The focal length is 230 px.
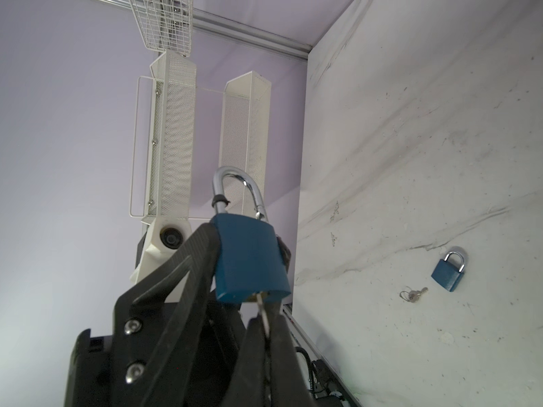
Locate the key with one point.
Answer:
[263,309]

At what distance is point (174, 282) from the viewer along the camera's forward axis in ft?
0.371

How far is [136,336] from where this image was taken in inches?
4.19

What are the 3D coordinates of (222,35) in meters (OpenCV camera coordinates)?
(-0.136, -0.433, 0.611)

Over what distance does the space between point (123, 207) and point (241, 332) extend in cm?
54.8

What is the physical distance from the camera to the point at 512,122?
22.7cm

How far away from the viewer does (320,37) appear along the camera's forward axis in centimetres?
61.8

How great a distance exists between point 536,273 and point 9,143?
0.850 meters

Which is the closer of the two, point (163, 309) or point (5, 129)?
point (163, 309)

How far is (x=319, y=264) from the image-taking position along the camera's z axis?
0.543 m

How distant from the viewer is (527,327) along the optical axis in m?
0.213

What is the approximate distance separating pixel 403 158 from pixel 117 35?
0.663m

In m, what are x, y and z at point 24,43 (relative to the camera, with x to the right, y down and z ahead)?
(-0.531, -0.322, 0.464)

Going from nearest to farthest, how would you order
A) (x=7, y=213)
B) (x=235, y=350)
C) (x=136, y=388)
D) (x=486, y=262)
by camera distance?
(x=136, y=388) < (x=235, y=350) < (x=486, y=262) < (x=7, y=213)

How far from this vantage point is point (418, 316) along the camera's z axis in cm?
30.9

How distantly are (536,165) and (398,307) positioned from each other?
220mm

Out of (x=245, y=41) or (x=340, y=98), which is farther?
(x=245, y=41)

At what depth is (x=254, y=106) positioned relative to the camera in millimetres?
492
